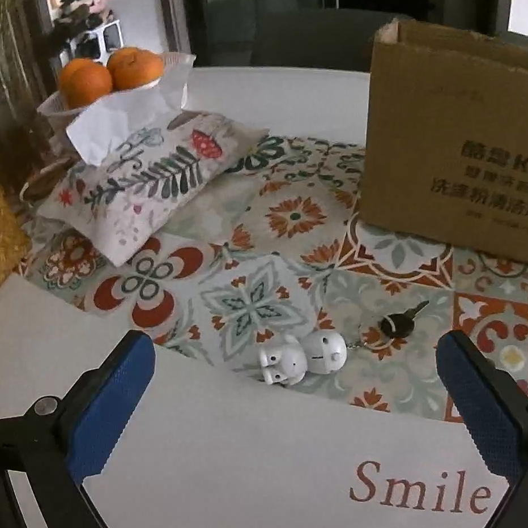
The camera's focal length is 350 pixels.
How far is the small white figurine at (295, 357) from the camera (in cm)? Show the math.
Real span ~ 4.9 cm
Edges: (261, 366), (345, 344)
Span in pixels = sqrt((345 - 261)**2 + (366 - 344)**2) = 87 px
Distance from the camera = focal length * real span / span in pixels = 350 * 4.9 / 87 = 19.7 cm
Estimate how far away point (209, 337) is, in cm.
22.0
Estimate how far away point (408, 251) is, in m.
0.267
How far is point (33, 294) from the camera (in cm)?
24.9
